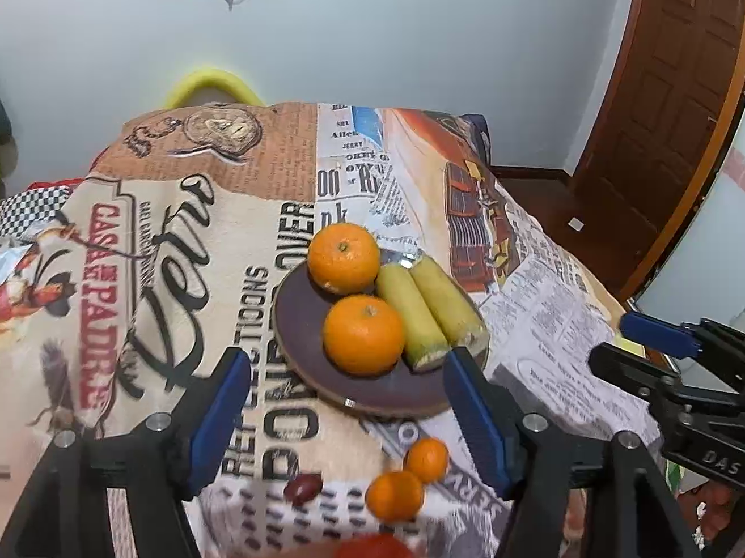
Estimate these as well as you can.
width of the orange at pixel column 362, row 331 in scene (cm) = 6.2
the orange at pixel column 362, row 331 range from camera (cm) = 24.9
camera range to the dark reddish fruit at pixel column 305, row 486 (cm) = 19.0
